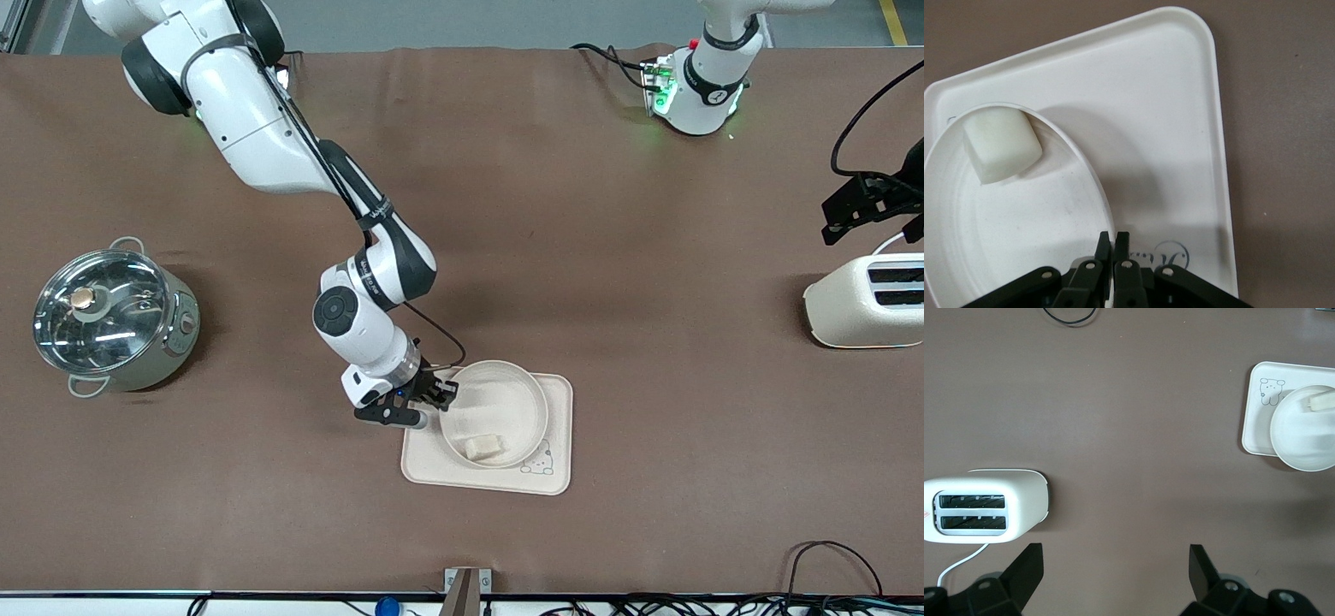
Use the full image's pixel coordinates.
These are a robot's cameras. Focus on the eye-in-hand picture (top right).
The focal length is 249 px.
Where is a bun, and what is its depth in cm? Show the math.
Location: (1001, 145)
Edge pixels: (985, 107), (1015, 174)
Apparent size = sqrt((1015 - 985)**2 + (174 - 107)**2) = 73 px
Physical size ~ 5.1 cm
Distance = focal length * physical size / apparent size = 249 * 5.1 / 73 = 17.4 cm
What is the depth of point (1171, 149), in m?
0.174
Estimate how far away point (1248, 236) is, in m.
0.156
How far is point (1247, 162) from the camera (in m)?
0.156
